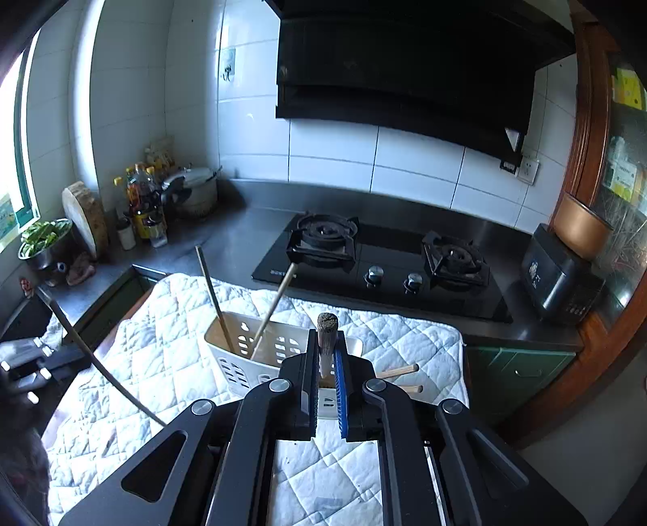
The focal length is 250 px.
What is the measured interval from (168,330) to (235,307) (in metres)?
0.162

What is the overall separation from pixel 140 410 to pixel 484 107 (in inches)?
46.09

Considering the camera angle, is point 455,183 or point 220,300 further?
point 455,183

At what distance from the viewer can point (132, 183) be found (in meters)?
0.643

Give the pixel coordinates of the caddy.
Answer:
[250,348]

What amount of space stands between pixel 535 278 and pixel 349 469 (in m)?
0.757

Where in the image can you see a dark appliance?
(553, 279)

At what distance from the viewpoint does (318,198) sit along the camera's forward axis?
94.3cm

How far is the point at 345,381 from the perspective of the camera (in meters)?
0.085

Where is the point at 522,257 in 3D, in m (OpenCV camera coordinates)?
(0.895, -0.082, 0.846)

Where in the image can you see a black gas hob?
(383, 267)

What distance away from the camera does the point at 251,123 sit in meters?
0.827

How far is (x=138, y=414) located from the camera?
0.947 ft

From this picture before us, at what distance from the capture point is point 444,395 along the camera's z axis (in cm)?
37.0

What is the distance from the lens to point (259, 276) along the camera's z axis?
64.3cm

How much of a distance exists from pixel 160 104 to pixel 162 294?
37.51 inches

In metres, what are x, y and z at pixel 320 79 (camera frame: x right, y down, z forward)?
(-0.007, -0.630, 0.617)

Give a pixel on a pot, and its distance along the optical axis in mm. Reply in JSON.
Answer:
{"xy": [199, 194], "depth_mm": 846}

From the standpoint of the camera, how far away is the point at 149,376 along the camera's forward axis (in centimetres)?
35.4

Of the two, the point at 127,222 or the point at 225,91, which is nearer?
the point at 127,222

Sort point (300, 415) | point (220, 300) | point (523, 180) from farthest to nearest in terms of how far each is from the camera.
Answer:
point (523, 180) > point (220, 300) > point (300, 415)
